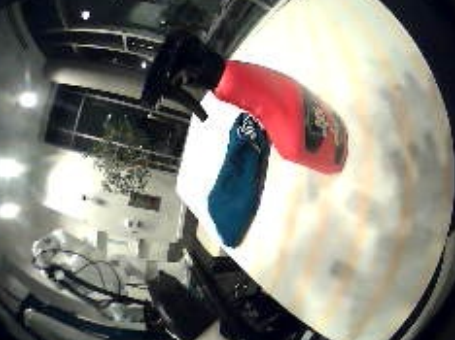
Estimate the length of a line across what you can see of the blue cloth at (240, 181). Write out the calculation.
Real size ≈ 10.9 cm
Opposite edges: (219, 174), (261, 188)
Size in the image = √((261 - 219)² + (188 - 174)²) = 44 px
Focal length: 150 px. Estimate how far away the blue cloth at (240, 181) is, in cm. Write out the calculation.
Distance = focal length × real size / size in the image = 150 × 10.9 / 44 = 37.2 cm
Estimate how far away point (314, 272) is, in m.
0.170
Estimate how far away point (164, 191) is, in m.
3.301
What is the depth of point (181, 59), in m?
0.106
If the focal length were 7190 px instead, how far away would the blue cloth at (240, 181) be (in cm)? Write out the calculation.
Distance = focal length × real size / size in the image = 7190 × 10.9 / 44 = 1781.2 cm
